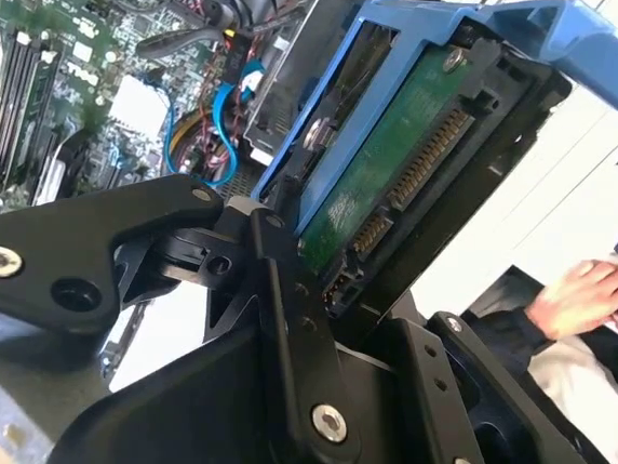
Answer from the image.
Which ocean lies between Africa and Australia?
The Indian Ocean
Compute the depth of the disk at <400, 157> in camera coordinates. Give it in inches.
The distance between the lens and the disk at <400, 157> is 4.0 inches.
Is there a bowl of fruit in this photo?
No, there is no bowl of fruit in view.
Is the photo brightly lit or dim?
Brightly lit
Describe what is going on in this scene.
A black robotic gripper is in the foreground, next to a hard drive in a blue plastic carrier. Behind it is an open computer with a green circuit board and a tangle of cables. A person's hand can be seen off to the right.
